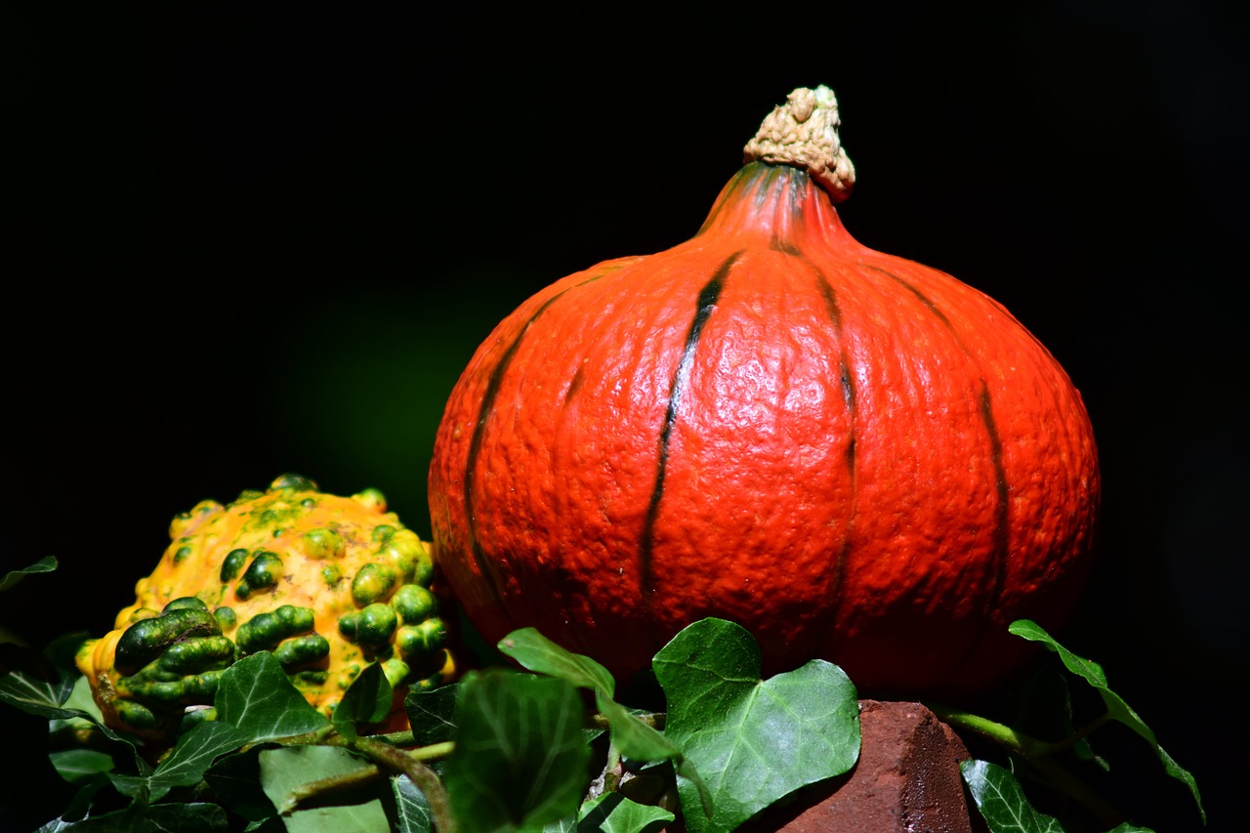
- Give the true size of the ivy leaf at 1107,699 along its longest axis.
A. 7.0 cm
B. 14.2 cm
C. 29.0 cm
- A.
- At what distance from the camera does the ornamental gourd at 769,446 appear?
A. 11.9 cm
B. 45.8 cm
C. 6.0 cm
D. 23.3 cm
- B.
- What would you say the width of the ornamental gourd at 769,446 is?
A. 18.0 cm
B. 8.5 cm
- A.
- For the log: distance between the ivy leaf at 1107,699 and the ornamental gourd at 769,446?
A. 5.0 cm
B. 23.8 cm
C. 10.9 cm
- C.
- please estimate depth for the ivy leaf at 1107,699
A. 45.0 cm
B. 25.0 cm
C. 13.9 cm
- A.
